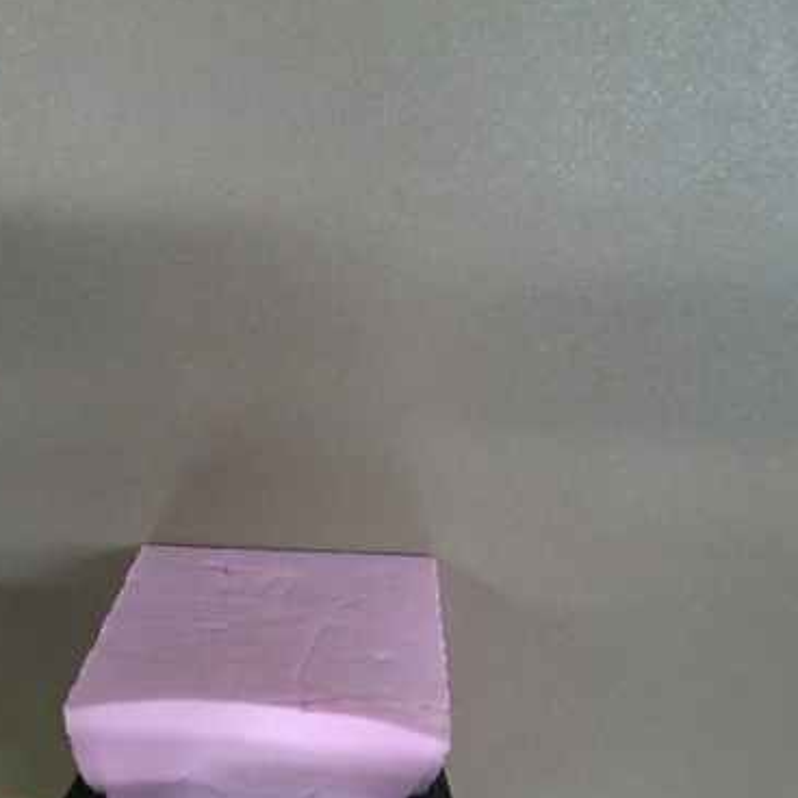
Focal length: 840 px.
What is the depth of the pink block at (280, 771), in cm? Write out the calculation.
Actual size ≈ 5.5 cm
Edges: (79, 764), (432, 778)
Size in the image = √((432 − 79)² + (778 − 764)²) = 353 px
Distance = focal length × actual size ÷ size in the image = 840 × 5.5 ÷ 353 = 13.1 cm
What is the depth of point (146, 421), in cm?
17.4
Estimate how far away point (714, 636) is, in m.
0.186
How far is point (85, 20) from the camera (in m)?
0.150
